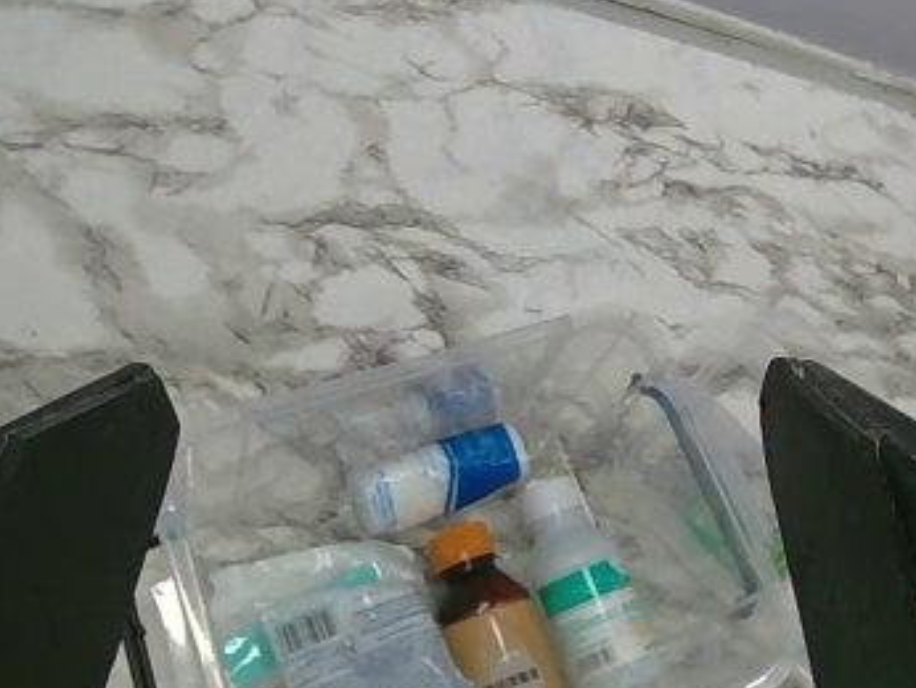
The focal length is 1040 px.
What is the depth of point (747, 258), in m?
0.633
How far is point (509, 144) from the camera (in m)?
0.628
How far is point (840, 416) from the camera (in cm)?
11.8
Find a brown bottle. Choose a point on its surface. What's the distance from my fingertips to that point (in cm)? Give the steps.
Where the fingertips would meet: pixel (464, 384), depth ≈ 14.9 cm
Brown bottle: pixel (485, 612), depth ≈ 44.7 cm
Forward = object depth − fingertip depth = 44.7 − 14.9 = 29.8 cm
Right of the fingertips ≈ -0.6 cm
Down from the fingertips ≈ 13.6 cm
Straight-line distance = √(forward² + right² + down²) = √(29.8² + (-0.6)² + 13.6²) = 32.8 cm
